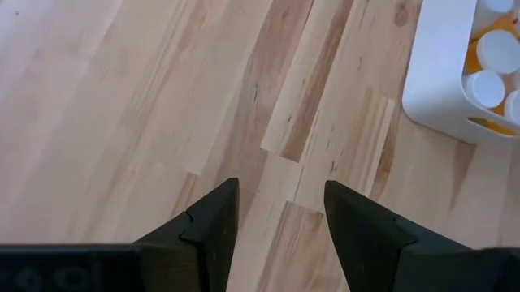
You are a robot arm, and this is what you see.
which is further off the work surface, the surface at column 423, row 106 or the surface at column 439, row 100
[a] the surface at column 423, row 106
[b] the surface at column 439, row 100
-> b
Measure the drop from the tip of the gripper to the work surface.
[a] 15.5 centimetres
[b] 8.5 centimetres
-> a
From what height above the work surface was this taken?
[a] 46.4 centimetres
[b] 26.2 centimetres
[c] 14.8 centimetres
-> b
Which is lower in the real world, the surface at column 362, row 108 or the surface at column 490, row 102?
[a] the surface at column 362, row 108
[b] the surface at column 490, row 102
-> a
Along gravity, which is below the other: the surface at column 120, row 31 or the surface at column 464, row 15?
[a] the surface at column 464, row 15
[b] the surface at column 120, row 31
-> b
